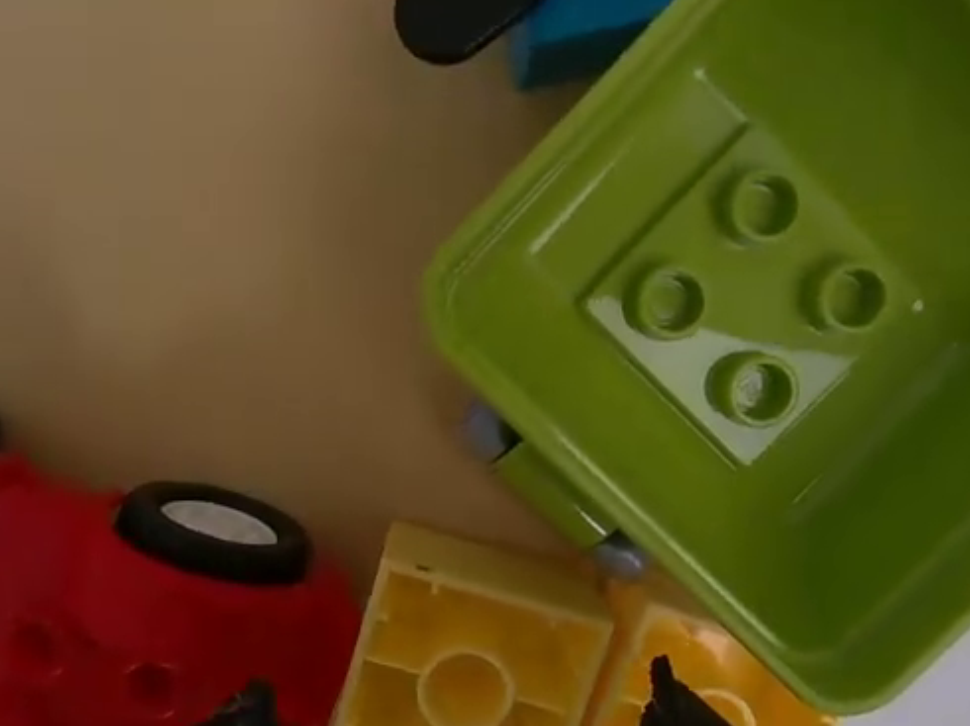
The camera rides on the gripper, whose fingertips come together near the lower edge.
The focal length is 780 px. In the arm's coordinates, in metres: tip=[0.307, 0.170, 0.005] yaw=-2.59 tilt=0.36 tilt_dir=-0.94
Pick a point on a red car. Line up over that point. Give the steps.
Red car: pixel (42, 655)
Spot straight below the gripper: (457, 705)
Gap right in the image ≈ -0.055 m
Gap up in the image ≈ 0.006 m
Image right, in the arm's axes = (cos(yaw), sin(yaw)) = (cos(-2.59), sin(-2.59)) = (-0.852, -0.524)
Image up, in the arm's axes = (-sin(yaw), cos(yaw)) = (0.524, -0.852)
Move = gap right × image right + gap up × image up = -0.055 × (-0.852, -0.524) + 0.006 × (0.524, -0.852) = (0.050, 0.024) m
Target = tip + move = (0.307, 0.170) + (0.050, 0.024) = (0.357, 0.194) m
Distance to move = √(0.050² + 0.024²) = 0.055 m
Already lined up (within 0.02 m)? 0.055 ≥ 0.02, so no
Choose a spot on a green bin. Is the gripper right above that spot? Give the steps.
Green bin: pixel (753, 368)
Spot straight below the gripper: (457, 705)
Gap right in the image ≈ 0.038 m
Gap up in the image ≈ 0.043 m
Image right, in the arm's axes = (cos(yaw), sin(yaw)) = (cos(-2.59), sin(-2.59)) = (-0.852, -0.524)
Image up, in the arm's axes = (-sin(yaw), cos(yaw)) = (0.524, -0.852)
Move = gap right × image right + gap up × image up = 0.038 × (-0.852, -0.524) + 0.043 × (0.524, -0.852) = (-0.010, -0.057) m
Target = tip + move = (0.307, 0.170) + (-0.010, -0.057) = (0.297, 0.113) m
Distance to move = √((-0.010)² + (-0.057)²) = 0.058 m
Lined up (within 0.02 m)? 0.058 ≥ 0.02, so no
